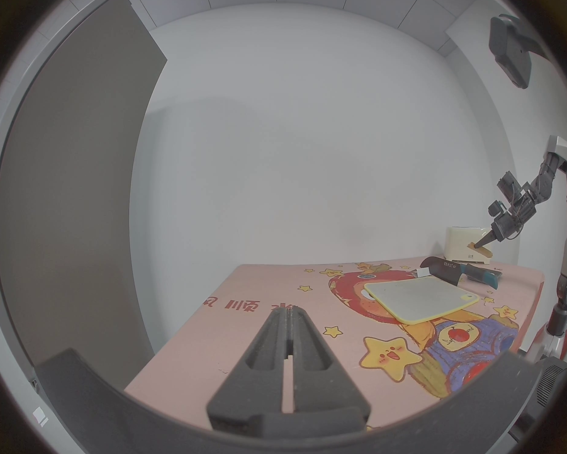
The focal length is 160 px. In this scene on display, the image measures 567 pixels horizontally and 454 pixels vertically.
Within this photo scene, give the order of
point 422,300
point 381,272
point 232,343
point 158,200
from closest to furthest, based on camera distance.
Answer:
point 232,343, point 422,300, point 381,272, point 158,200

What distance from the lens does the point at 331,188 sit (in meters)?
0.635

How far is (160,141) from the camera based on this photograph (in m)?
0.597

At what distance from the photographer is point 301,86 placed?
0.609 m

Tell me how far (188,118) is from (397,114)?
1079mm

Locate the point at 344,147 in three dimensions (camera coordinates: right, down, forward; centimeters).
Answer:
(27.2, -35.2, 63.0)

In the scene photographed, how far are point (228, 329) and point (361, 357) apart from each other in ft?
0.662

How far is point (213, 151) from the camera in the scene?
0.611 meters

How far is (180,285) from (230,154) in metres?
0.621

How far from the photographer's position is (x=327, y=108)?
2.030 ft

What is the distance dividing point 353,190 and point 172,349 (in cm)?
74.0

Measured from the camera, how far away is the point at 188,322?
0.738 ft

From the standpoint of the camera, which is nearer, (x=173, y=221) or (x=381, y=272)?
(x=381, y=272)

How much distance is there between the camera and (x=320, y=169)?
24.83 inches

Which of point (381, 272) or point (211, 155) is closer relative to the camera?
point (381, 272)

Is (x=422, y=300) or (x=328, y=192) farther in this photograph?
(x=328, y=192)

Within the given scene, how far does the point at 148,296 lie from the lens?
61.3cm

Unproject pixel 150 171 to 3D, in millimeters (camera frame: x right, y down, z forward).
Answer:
(-642, -271, 599)

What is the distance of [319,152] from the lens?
62.8 cm

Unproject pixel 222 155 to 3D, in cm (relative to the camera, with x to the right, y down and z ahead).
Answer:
(-25.8, -30.2, 61.3)

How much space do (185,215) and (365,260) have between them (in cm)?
81.1

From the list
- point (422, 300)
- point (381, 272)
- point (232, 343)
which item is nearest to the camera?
point (232, 343)

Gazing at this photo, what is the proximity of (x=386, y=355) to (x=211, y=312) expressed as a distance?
29.9cm
